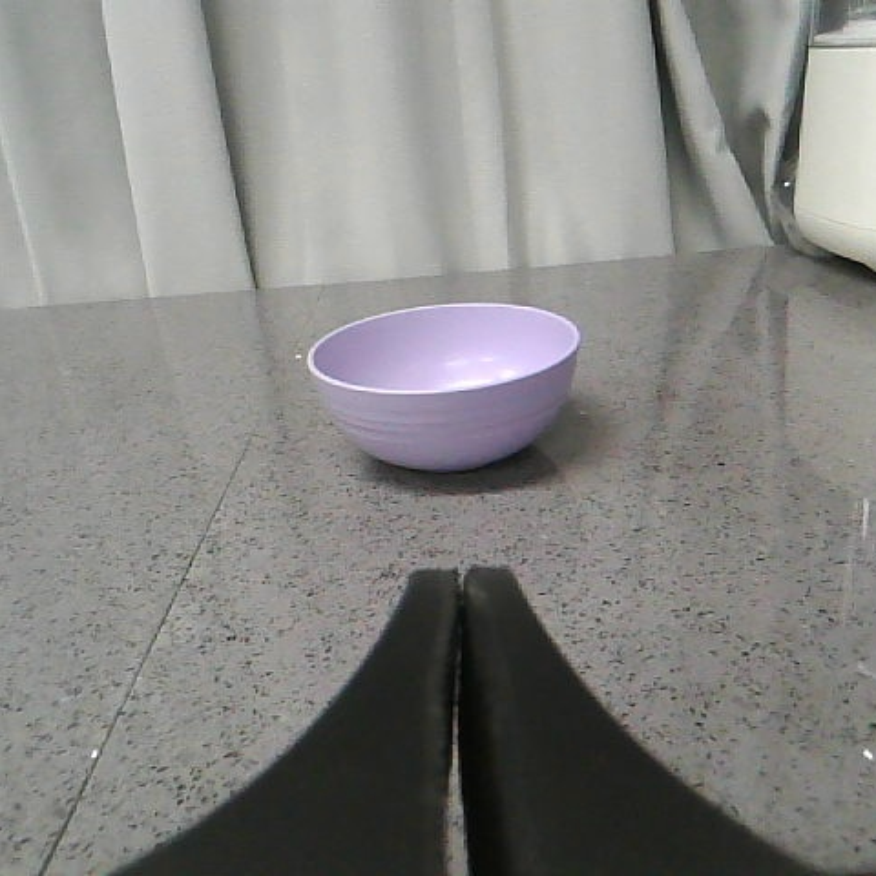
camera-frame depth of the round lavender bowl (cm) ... 50.2
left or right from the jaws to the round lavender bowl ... left
